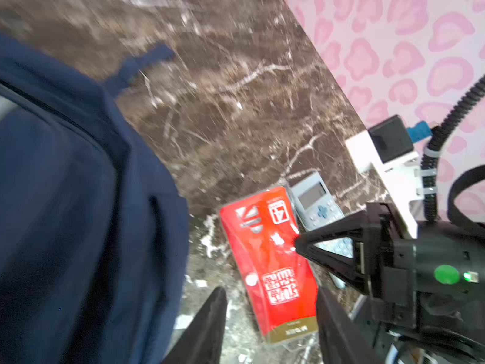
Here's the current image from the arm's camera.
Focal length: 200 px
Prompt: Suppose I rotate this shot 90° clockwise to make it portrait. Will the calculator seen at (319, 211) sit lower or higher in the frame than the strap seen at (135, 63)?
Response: Lower

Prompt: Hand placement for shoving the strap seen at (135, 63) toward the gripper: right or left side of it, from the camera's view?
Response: Left

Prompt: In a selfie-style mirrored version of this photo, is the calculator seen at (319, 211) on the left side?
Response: Yes

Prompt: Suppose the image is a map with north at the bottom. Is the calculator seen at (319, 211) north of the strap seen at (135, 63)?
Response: Yes

